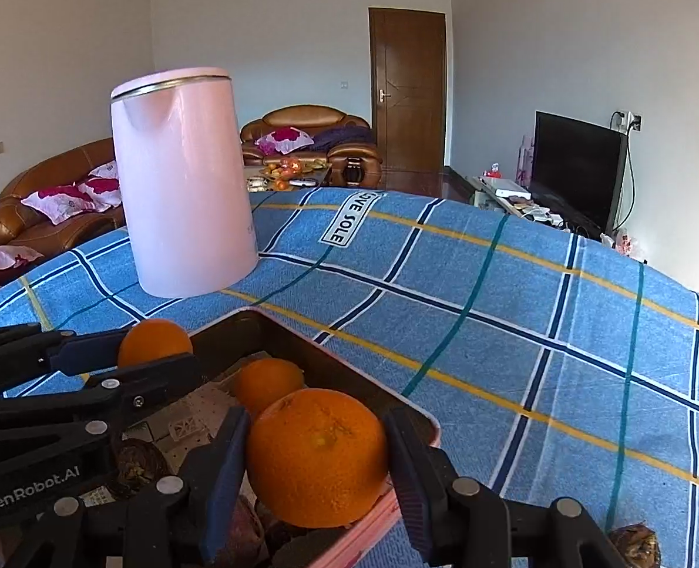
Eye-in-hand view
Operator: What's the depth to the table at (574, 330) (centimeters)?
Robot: Around 25.9 cm.
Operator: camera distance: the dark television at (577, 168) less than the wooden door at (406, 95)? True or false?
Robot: True.
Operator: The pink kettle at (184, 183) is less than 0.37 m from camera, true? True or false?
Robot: True.
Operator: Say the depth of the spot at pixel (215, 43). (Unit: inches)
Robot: Around 130.0 in.
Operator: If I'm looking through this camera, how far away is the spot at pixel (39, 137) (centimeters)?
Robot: Around 196.0 cm.
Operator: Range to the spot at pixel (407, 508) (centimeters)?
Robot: Around 7.6 cm.
